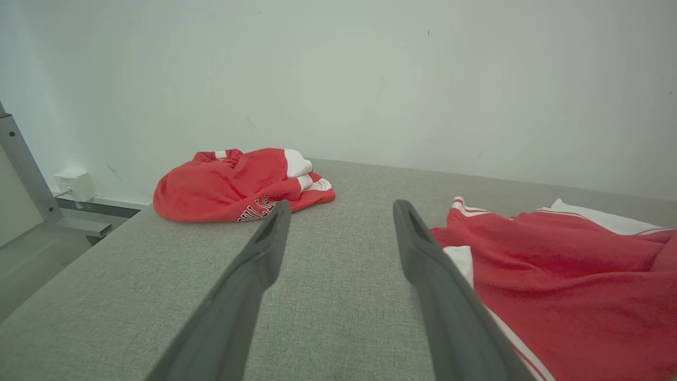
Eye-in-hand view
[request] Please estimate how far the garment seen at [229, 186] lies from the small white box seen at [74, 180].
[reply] approx. 78.2 cm
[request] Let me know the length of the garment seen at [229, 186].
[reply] approx. 23.6 cm
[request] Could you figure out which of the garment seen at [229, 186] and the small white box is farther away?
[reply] the small white box
